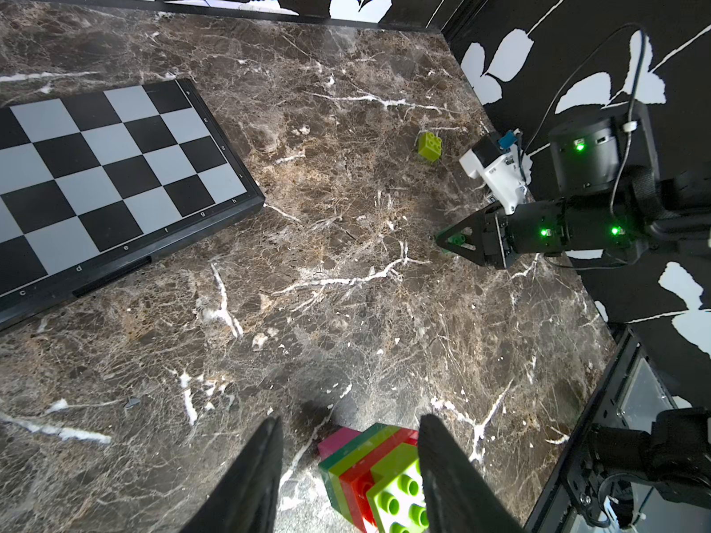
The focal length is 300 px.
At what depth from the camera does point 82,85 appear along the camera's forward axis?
271mm

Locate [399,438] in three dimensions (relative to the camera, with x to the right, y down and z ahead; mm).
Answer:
(33, 121, 230)

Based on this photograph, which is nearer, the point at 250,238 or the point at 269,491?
the point at 269,491

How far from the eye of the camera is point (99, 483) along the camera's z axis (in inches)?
8.11

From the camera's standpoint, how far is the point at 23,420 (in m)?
0.196

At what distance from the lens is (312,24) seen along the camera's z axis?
0.459m

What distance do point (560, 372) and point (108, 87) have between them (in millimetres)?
696

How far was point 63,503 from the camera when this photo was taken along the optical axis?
0.195m

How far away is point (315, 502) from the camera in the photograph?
0.270m

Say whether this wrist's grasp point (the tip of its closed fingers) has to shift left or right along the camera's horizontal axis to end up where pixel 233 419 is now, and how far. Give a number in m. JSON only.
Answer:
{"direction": "left", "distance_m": 0.102}

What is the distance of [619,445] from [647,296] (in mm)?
335

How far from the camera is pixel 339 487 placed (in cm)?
21.7

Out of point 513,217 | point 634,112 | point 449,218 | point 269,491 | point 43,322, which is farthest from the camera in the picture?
point 449,218

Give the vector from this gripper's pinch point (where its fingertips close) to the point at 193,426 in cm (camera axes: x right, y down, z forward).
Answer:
(-12.9, 7.4, 14.5)

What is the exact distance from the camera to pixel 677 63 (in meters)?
0.489

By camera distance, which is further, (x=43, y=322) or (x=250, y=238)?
(x=250, y=238)

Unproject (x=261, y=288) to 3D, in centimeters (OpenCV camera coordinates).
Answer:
(-9.5, 2.1, 30.1)

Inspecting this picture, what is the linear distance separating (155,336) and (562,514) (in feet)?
1.748

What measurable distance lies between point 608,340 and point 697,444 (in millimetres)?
264

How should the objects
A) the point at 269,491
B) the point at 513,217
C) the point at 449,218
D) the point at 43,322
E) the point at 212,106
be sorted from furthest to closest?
the point at 449,218, the point at 513,217, the point at 212,106, the point at 43,322, the point at 269,491

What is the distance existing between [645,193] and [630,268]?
48.0 centimetres

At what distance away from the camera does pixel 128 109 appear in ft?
0.844

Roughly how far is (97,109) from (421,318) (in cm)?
38.7

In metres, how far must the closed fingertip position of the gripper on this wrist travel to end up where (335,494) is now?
0.168

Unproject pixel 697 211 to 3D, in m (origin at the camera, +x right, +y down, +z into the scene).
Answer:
(0.272, -0.041, 0.246)

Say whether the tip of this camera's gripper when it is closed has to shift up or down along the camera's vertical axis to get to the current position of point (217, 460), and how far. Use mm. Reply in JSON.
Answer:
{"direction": "down", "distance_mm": 100}

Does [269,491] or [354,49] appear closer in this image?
[269,491]
